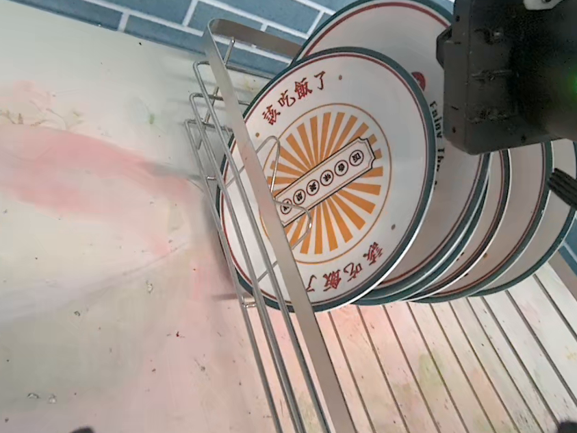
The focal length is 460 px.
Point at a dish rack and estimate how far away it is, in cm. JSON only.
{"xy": [421, 395], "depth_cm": 37.8}
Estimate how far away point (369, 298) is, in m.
0.310
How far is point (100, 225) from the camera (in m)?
0.322
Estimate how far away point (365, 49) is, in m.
0.333
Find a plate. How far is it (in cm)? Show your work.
Location: (339, 118)
Opposite edges: (318, 52), (386, 277)
Size in the image = sqrt((386 - 318)^2 + (277 - 52)^2) = 235 px
Actual size: about 17.1 cm
Distance = focal length * actual size / size in the image = 460 * 17.1 / 235 = 33.5 cm
